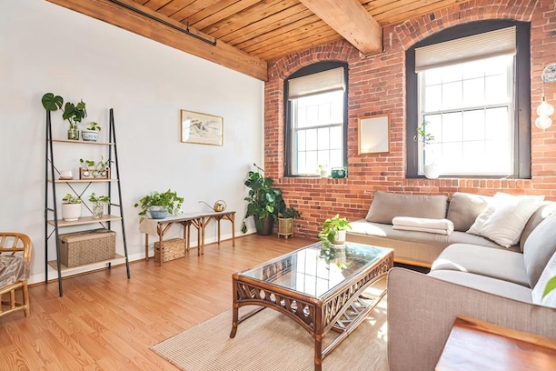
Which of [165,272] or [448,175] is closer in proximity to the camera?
[165,272]

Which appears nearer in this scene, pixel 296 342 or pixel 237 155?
pixel 296 342

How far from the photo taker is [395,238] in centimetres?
322

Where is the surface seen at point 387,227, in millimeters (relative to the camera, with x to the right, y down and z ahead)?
(1248, 482, 3485)

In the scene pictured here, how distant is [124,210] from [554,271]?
12.4 ft

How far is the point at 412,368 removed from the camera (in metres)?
1.31

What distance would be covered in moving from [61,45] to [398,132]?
4049mm

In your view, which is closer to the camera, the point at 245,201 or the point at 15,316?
the point at 15,316

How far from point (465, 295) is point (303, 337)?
1.11m

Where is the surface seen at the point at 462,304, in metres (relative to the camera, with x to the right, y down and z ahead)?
(0.73, 0.47, 1.21)

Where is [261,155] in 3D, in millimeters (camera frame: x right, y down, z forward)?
(-307, -539, 5547)

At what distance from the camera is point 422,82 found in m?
4.08

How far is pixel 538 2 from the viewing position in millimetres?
3227

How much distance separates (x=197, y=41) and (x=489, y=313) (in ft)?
14.8

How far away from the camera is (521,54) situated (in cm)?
340

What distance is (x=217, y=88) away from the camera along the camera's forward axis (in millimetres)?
4690

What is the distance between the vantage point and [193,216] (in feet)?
12.8

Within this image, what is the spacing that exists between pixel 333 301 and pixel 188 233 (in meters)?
2.86

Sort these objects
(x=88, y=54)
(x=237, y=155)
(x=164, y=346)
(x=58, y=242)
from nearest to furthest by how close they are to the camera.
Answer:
1. (x=164, y=346)
2. (x=58, y=242)
3. (x=88, y=54)
4. (x=237, y=155)

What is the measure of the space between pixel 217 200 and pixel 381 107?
2760 mm

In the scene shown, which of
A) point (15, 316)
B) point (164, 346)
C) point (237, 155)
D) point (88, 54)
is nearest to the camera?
point (164, 346)

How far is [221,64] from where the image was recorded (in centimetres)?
470

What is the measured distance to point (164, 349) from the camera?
1.84 m
